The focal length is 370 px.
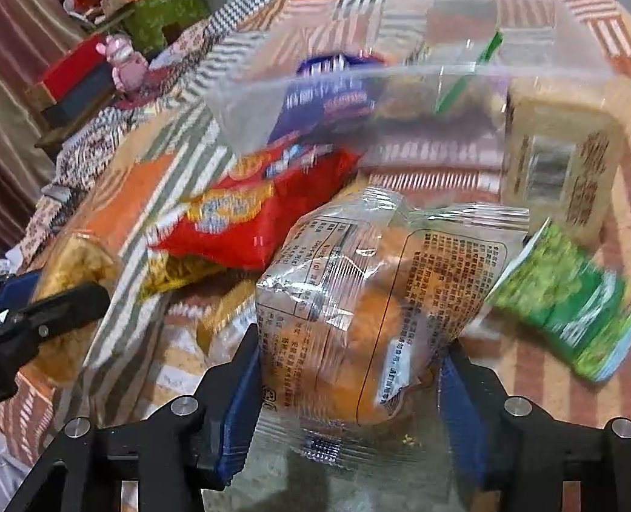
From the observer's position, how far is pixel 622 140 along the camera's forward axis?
0.366 ft

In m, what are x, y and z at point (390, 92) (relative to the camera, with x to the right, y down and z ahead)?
(0.039, -0.087, 0.182)

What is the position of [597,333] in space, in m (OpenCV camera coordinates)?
(0.108, 0.031, 0.112)

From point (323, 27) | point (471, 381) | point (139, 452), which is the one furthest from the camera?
point (323, 27)

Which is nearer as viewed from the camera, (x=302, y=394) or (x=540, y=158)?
(x=302, y=394)

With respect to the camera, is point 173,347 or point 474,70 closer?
point 474,70

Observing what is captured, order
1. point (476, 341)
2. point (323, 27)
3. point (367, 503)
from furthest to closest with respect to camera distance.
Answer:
point (323, 27), point (476, 341), point (367, 503)

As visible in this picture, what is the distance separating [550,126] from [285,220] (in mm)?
129

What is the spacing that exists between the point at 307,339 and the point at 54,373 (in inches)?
5.94

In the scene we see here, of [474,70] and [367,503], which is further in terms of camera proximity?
[474,70]

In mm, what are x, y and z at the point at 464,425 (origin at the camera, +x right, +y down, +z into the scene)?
(34, 40, 76)

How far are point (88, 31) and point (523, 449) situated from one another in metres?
2.02

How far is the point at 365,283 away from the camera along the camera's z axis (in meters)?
0.09

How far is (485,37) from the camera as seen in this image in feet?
0.83

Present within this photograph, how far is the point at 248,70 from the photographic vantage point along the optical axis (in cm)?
26.3

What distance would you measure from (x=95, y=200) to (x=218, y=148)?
0.20 metres

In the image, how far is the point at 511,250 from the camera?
9.8 centimetres

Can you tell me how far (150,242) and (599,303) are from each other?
0.25 metres

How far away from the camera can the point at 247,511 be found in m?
0.13

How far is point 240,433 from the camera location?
7.8cm

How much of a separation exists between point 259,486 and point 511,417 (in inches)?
4.42

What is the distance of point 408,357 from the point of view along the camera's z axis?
0.09m

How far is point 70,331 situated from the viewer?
5.63 inches
